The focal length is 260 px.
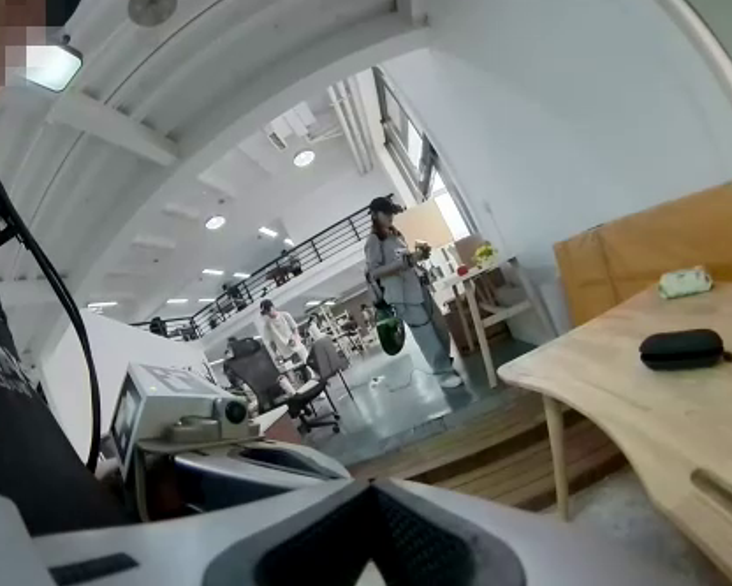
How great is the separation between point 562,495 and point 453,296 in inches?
76.29

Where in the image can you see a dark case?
(683, 347)

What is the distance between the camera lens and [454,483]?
104.1 cm

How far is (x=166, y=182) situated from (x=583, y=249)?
252.6cm

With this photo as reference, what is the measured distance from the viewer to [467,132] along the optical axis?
1848 millimetres

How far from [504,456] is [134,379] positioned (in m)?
1.448

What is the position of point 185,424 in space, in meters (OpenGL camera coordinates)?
(-0.122, -0.083, -0.144)

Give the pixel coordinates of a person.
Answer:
[393,280]

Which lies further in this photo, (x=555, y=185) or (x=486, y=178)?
(x=486, y=178)

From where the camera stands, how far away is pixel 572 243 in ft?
3.735

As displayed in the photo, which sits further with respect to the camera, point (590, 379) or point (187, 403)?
point (590, 379)

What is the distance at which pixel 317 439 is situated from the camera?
198.3 centimetres

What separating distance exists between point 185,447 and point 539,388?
648mm

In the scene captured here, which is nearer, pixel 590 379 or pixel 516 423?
pixel 590 379

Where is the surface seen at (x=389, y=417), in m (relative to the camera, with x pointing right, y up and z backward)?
(0.178, -0.926, -1.834)

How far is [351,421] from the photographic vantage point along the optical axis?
6.792 feet

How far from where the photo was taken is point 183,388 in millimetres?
168

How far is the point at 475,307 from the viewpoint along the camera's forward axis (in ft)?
4.870

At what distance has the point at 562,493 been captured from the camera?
0.598 m
